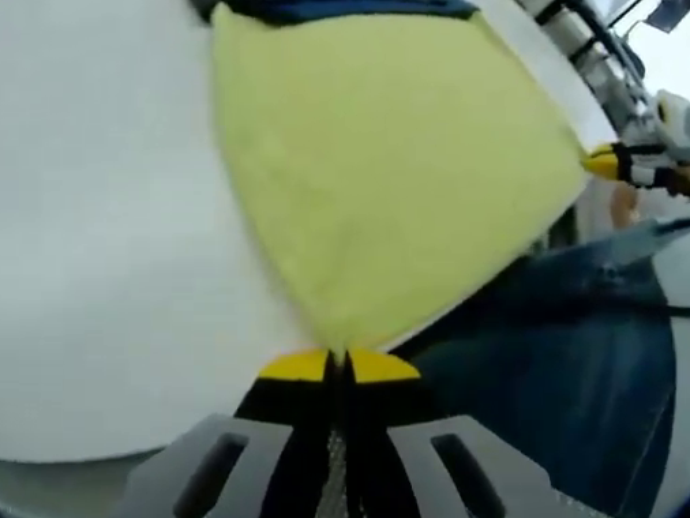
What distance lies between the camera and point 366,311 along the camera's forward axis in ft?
0.435

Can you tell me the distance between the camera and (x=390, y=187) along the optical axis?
15.0cm

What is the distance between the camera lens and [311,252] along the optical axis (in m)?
0.130

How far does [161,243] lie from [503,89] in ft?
1.011

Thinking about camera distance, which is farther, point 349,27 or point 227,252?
point 349,27

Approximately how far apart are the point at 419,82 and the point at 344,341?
18.1 centimetres

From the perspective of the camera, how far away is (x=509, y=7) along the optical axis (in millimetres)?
344

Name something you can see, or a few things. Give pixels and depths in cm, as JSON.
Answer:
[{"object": "yellow garment", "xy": [386, 160], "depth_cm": 15.3}]

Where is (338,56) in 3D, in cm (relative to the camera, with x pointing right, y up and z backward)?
(-0.3, 13.6, -16.2)

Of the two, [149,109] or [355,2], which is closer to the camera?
[149,109]

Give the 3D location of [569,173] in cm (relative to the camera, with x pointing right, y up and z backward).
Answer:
(23.5, 8.0, -22.4)

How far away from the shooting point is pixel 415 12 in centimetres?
20.9

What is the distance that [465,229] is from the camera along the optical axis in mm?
161

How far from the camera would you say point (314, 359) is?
107 mm

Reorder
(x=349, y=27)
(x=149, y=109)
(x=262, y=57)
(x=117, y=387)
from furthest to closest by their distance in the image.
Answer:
(x=349, y=27) > (x=262, y=57) > (x=149, y=109) > (x=117, y=387)

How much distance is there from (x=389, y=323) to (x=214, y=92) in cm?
15.4

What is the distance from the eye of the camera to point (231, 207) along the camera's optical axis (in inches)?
4.82

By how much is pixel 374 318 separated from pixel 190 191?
104mm
